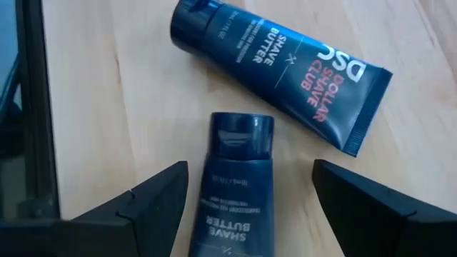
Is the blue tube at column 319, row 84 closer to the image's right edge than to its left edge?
yes

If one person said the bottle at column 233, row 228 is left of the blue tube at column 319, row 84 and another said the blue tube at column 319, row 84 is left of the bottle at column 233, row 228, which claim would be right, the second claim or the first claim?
the first claim

